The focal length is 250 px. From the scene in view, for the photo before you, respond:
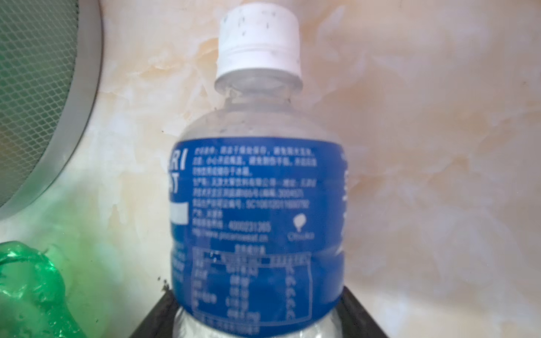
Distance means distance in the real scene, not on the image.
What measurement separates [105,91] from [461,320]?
0.21m

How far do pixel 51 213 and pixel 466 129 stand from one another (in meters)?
0.23

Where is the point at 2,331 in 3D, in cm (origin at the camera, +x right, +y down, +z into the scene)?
(-11.8, 6.7, 10.6)

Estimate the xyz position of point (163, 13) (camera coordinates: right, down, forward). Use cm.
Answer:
(-6.3, -8.5, 13.8)

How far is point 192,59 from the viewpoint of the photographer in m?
0.14

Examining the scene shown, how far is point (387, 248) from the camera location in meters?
0.12

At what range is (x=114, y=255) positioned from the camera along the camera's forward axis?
142mm

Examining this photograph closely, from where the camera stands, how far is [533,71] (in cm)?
11.2

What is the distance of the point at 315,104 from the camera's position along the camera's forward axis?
0.411 feet

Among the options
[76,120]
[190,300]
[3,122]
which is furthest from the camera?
[76,120]

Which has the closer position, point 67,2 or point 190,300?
point 190,300

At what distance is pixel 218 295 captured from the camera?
0.208 ft

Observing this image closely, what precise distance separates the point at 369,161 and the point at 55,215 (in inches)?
7.26

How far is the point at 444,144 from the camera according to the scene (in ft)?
0.38

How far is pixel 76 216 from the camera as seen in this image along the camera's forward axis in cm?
14.6

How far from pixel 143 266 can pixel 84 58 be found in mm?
115

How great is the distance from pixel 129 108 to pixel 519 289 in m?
0.21

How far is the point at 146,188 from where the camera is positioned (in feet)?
0.46

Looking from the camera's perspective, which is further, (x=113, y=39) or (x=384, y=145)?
(x=113, y=39)

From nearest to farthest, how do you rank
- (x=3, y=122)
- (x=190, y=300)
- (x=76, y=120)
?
1. (x=190, y=300)
2. (x=3, y=122)
3. (x=76, y=120)

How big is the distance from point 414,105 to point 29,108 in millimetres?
184

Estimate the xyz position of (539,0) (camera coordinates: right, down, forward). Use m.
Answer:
(0.116, -0.068, 0.112)

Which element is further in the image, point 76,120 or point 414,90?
point 76,120
